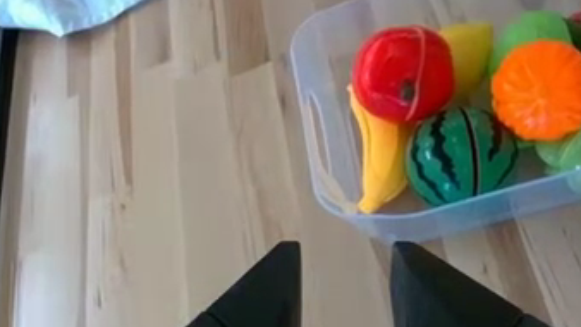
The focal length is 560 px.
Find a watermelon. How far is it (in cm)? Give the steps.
Position in the image: (456, 157)
Endpoints: (407, 169), (511, 137)
Size in pixels = sqrt((511 - 407)^2 + (169 - 137)^2) = 109 px
Actual size: about 5.9 cm
Depth = focal length * actual size / size in pixels = 560 * 5.9 / 109 = 30.3 cm
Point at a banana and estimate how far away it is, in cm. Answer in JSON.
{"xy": [379, 166], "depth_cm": 34.0}
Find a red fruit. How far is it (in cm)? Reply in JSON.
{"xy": [403, 71], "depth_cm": 31.3}
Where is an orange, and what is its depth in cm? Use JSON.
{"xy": [542, 92], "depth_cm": 28.4}
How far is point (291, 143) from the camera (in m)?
0.408
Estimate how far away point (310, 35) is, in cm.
41.3
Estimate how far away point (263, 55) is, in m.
0.459
